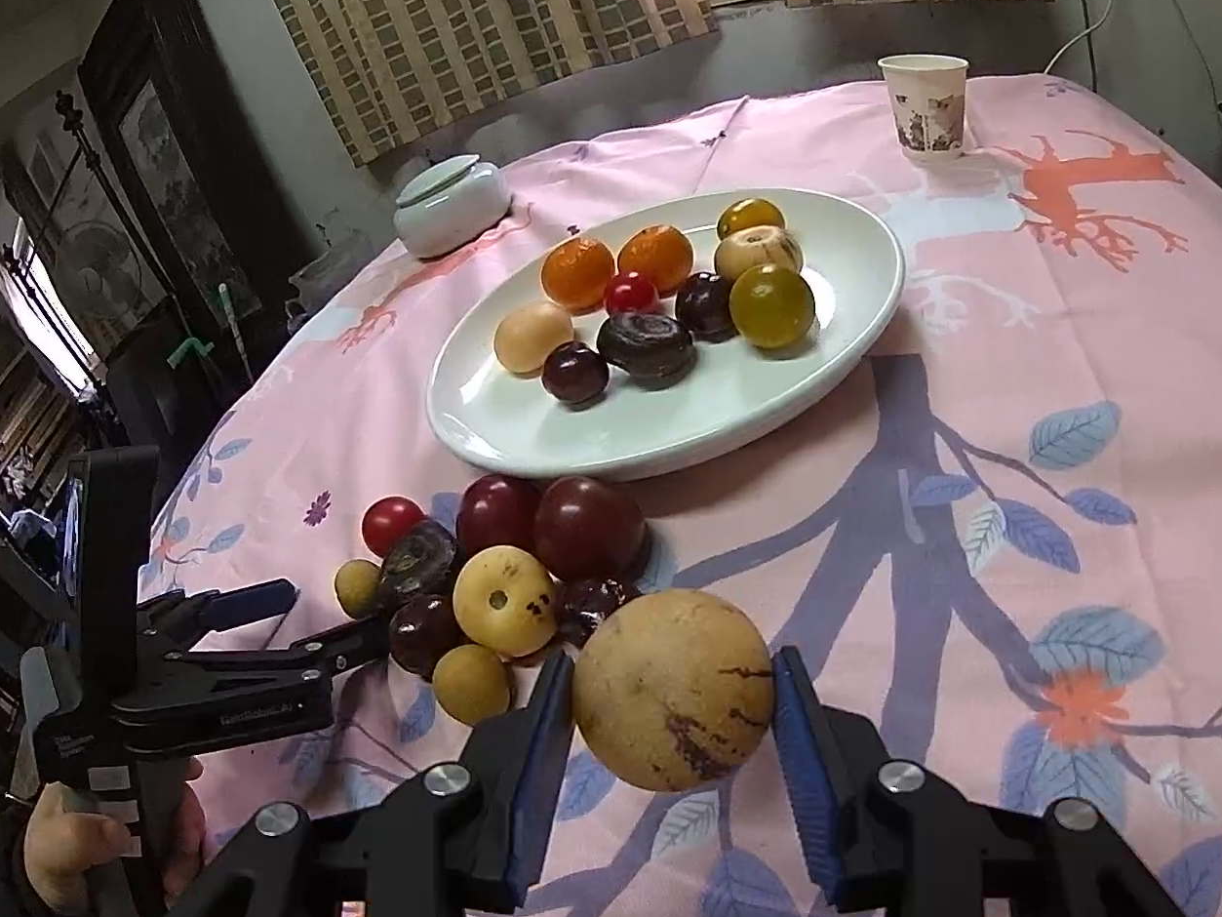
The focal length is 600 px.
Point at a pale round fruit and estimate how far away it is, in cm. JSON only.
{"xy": [502, 596], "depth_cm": 19.5}
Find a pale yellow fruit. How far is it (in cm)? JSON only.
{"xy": [470, 679], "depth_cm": 18.7}
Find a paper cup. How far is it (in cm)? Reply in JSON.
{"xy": [926, 85], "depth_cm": 33.5}
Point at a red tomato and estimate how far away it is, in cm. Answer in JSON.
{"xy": [389, 516], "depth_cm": 25.9}
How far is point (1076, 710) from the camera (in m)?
0.133
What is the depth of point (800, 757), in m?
0.091
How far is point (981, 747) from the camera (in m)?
0.139
